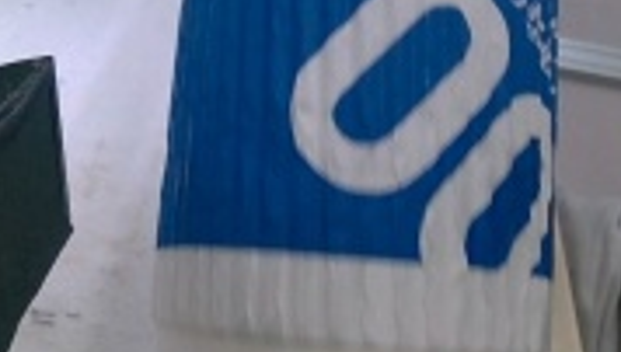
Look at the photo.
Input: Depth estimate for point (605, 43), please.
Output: approximately 54.7 inches
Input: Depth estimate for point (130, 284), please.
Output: approximately 10.1 inches
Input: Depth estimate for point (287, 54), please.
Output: approximately 3.4 inches
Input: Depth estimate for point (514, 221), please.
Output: approximately 3.4 inches
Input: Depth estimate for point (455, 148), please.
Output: approximately 3.3 inches
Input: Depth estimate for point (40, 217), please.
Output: approximately 3.7 inches
